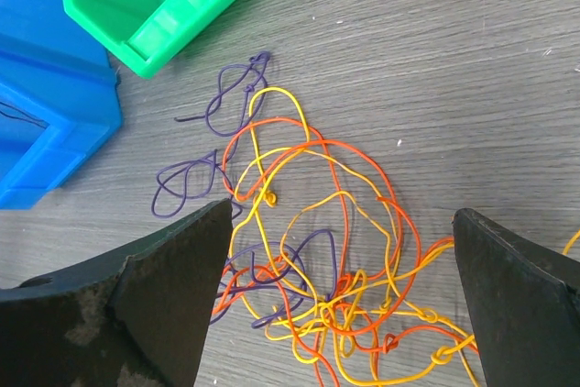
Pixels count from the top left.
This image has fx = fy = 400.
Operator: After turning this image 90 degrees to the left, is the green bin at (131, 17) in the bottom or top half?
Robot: Bottom.
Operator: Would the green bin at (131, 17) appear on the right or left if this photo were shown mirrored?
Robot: Right.
